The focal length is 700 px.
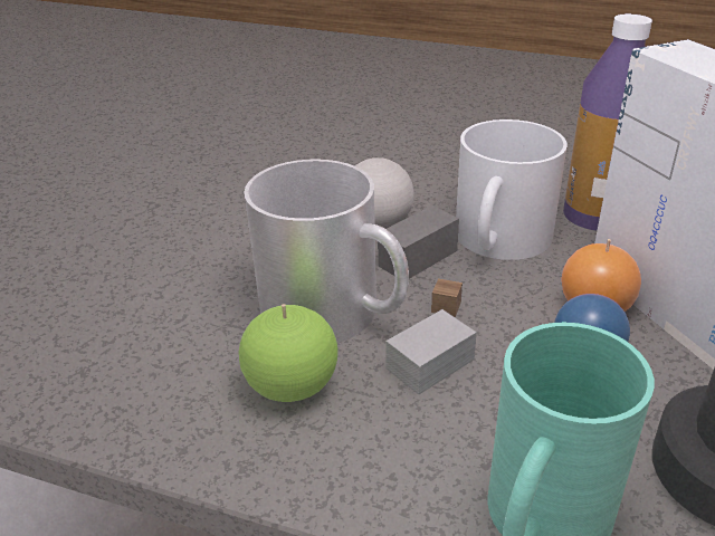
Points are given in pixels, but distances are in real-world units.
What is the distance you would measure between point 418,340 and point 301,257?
0.099m

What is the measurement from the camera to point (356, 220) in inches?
18.95

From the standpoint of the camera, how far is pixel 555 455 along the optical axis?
329 millimetres

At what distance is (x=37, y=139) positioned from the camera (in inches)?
33.33

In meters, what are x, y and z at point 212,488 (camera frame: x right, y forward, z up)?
(-0.086, 0.424, -0.131)

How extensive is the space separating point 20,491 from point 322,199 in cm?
95.1

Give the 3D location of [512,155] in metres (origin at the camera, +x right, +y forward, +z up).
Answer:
(0.145, 0.650, 0.105)

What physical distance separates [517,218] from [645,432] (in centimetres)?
21.3

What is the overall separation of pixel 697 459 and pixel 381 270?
298 millimetres

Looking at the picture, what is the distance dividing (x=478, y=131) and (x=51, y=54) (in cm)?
77.6

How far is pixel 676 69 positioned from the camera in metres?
0.455

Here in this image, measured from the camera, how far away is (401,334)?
49.3cm

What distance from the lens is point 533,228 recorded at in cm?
59.8

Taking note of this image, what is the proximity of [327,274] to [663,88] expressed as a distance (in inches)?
10.38

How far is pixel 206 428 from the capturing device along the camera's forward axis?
463 millimetres

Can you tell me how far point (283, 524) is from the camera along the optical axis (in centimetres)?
40.1

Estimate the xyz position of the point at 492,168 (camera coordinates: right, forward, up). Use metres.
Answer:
(0.110, 0.570, 0.082)

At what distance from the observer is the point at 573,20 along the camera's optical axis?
3.396 ft
